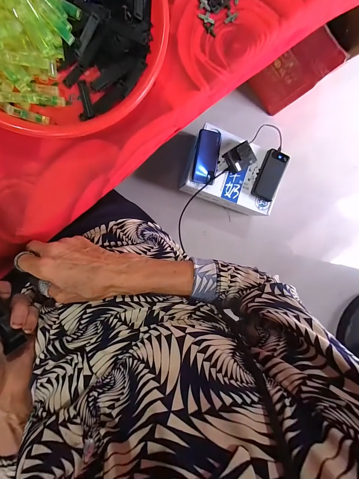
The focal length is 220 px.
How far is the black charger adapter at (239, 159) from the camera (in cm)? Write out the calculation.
Opposite edges: (226, 169), (255, 155)
Real size ≈ 10.1 cm
Size in the image = √((255 − 226)² + (169 − 155)²) = 32 px
Depth = focal length × real size ÷ size in the image = 220 × 10.1 ÷ 32 = 69.4 cm
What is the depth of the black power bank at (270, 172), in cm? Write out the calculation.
Opposite edges: (280, 151), (259, 199)
Real size ≈ 16.9 cm
Size in the image = √((280 − 259)² + (199 − 151)²) = 52 px
Depth = focal length × real size ÷ size in the image = 220 × 16.9 ÷ 52 = 71.5 cm
